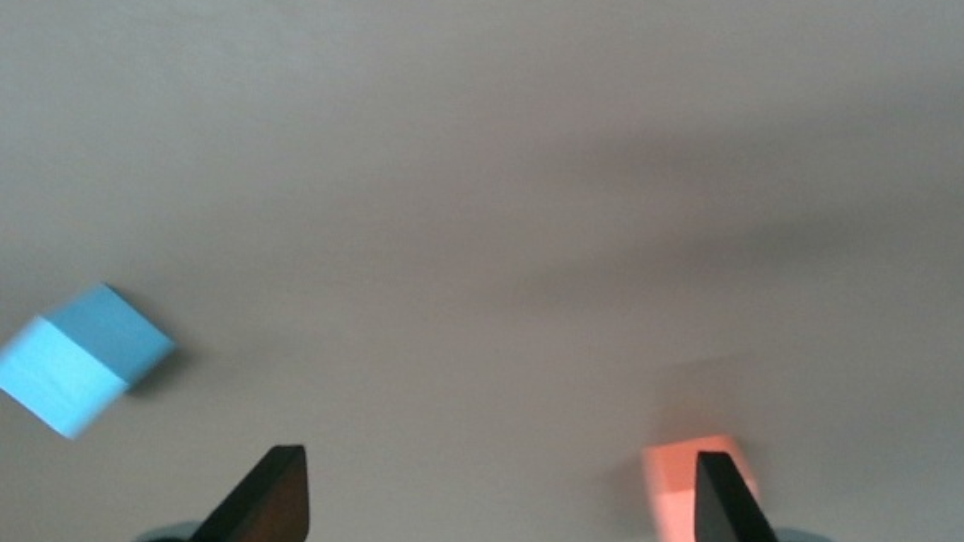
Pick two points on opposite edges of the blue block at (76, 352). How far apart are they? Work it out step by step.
True span ≈ 6.7 cm
Edges: (43, 315), (116, 398)
Span in the image = √((116 - 43)² + (398 - 315)²) = 111 px
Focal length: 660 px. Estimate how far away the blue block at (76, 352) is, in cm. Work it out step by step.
Distance = focal length · true span / span in the image = 660 · 6.7 / 111 = 39.8 cm
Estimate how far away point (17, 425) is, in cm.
47.6
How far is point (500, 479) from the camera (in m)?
0.505
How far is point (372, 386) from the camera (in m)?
0.480
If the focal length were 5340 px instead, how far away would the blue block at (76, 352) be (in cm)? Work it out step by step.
Distance = focal length · true span / span in the image = 5340 · 6.7 / 111 = 322.3 cm
